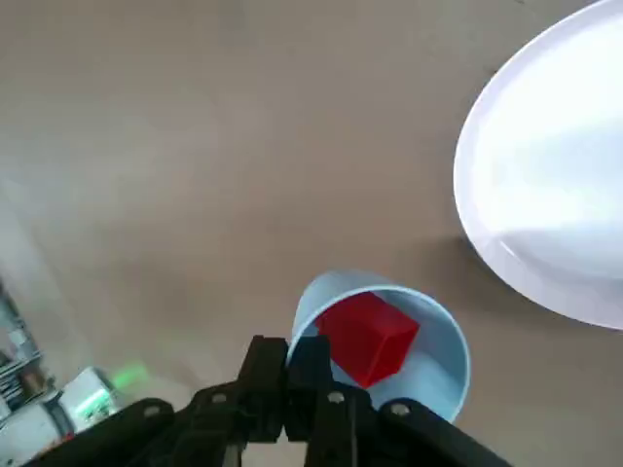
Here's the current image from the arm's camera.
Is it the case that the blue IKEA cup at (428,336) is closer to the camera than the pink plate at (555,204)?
yes
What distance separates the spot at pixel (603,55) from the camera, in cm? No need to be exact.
19 cm
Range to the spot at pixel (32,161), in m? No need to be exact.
0.78 m
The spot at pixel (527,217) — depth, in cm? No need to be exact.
25 cm
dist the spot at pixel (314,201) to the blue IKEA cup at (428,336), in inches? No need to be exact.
8 in
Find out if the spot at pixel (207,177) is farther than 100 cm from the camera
no
